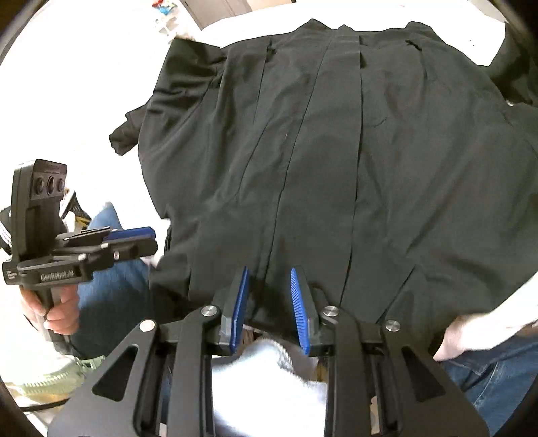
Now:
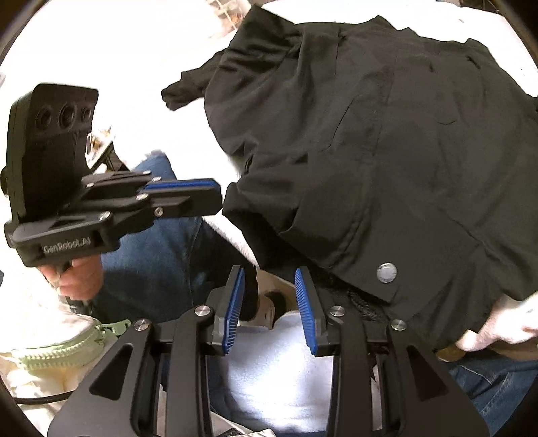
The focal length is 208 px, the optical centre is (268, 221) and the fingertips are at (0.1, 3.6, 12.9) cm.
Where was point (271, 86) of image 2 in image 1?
[194, 123]
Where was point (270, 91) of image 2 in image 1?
[194, 129]
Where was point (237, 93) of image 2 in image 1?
[164, 137]
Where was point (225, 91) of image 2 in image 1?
[153, 137]
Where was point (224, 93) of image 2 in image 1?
[152, 139]
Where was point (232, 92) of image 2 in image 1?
[159, 137]
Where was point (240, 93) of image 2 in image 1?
[166, 136]
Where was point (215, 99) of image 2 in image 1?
[145, 147]
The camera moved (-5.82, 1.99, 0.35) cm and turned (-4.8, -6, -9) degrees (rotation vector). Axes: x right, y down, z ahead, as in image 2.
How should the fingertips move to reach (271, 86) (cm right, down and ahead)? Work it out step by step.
In image 1: (194, 123)
Lens distortion: too large to triangulate
Estimated depth ≈ 23.9 cm
Right of the camera ≈ 0.4 cm
Down from the camera ≈ -18.4 cm
From the fingertips = (right, down, depth) − fingertips = (0.4, -18.4, 23.9) − (0.1, 3.6, 12.9) = (0.3, -22.0, 11.0) cm
Between the fingers? no
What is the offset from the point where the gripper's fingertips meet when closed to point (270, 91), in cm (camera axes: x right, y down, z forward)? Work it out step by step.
In image 1: (194, 129)
Lens distortion: too large to triangulate
Estimated depth ≈ 23.8 cm
Right of the camera ≈ 0.3 cm
Down from the camera ≈ -17.4 cm
From the fingertips = (right, down, depth) − fingertips = (0.3, -17.4, 23.8) − (0.1, 3.6, 12.9) = (0.2, -21.0, 10.9) cm
Between the fingers? no
